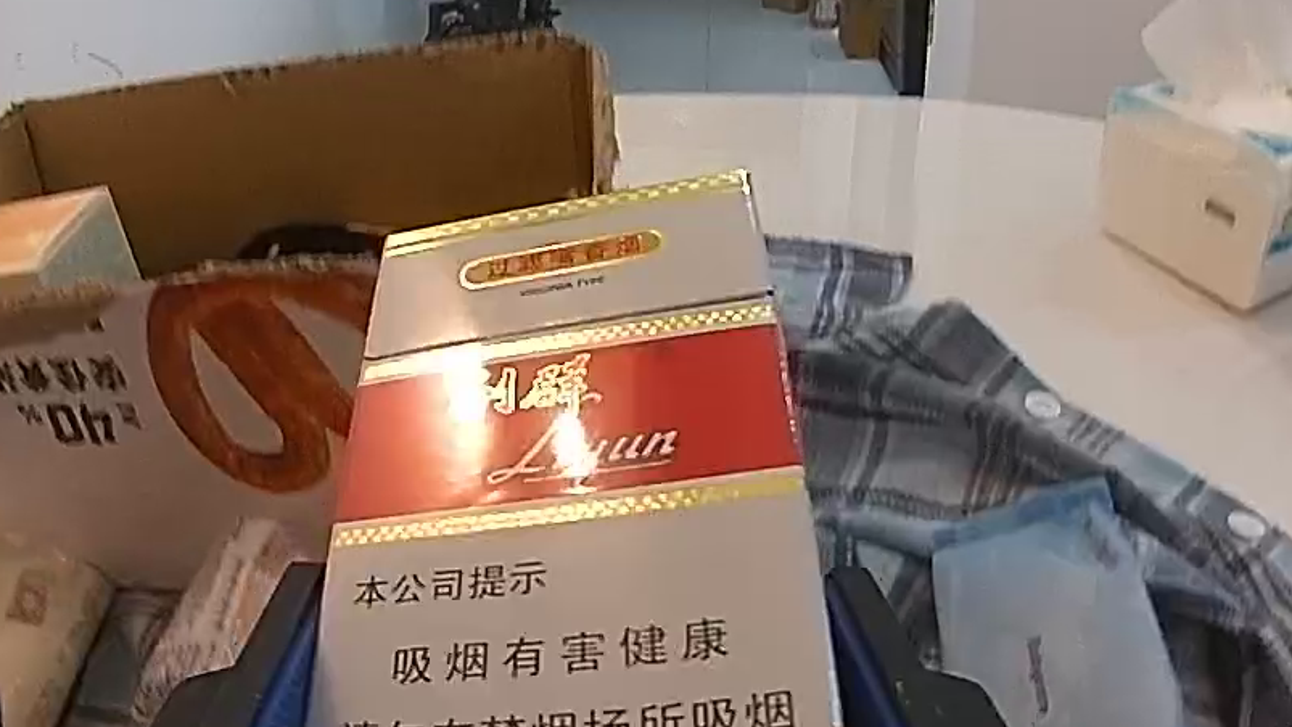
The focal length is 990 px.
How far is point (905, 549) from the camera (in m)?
0.218
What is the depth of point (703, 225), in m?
0.133
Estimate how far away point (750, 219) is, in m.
0.133
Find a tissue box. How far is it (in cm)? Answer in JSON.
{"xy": [1246, 195], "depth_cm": 30.7}
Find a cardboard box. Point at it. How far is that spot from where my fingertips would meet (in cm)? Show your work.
Where the fingertips would meet: at (575, 602), depth ≈ 12.9 cm
Cardboard box: at (575, 631), depth ≈ 9.7 cm
Ahead = object depth - fingertip depth = 9.7 - 12.9 = -3.2 cm
Right of the fingertips ≈ 0.0 cm
Down from the fingertips ≈ -0.6 cm
Total distance = √(ahead² + right² + down²) = √((-3.2)² + 0.0² + (-0.6)²) = 3.3 cm
